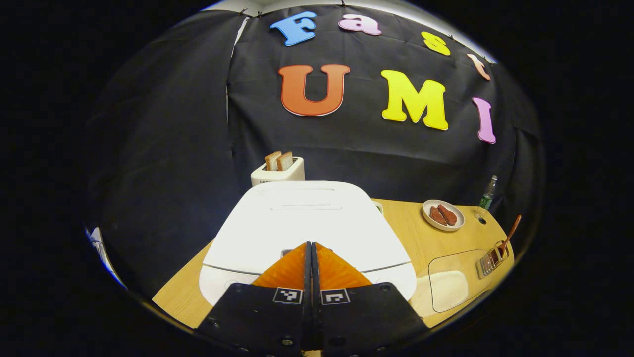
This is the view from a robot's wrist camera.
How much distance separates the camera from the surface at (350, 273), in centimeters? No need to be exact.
That's 9 centimeters.

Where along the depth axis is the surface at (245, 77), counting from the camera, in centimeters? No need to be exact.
Approximately 52 centimeters.

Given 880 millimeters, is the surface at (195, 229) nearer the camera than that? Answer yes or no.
yes

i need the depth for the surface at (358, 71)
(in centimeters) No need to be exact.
48 centimeters from the camera.

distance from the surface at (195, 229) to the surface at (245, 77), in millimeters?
About 825 millimeters, straight-line.

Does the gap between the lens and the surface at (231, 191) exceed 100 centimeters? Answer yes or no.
no

